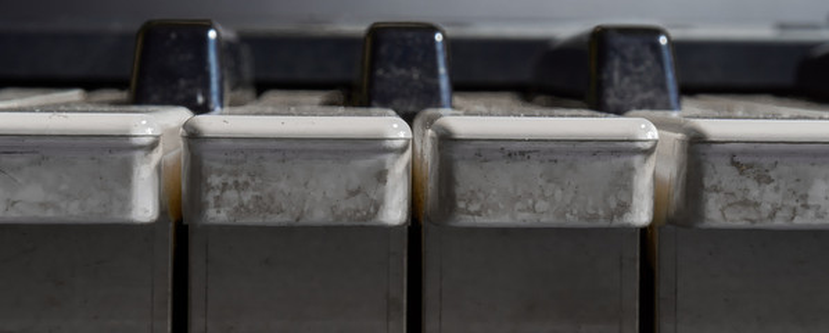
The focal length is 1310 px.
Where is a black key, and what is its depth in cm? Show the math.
Location: (614, 70)
Opposite edges: (538, 67), (675, 72)
Size in pixels = √((675 − 538)² + (72 − 67)²) = 137 px
Actual size ≈ 1.8 cm
Depth = focal length × actual size / size in pixels = 1310 × 1.8 / 137 = 17.2 cm
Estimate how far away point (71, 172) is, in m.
0.13
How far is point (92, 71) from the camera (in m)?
0.21
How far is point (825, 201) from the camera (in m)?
0.14
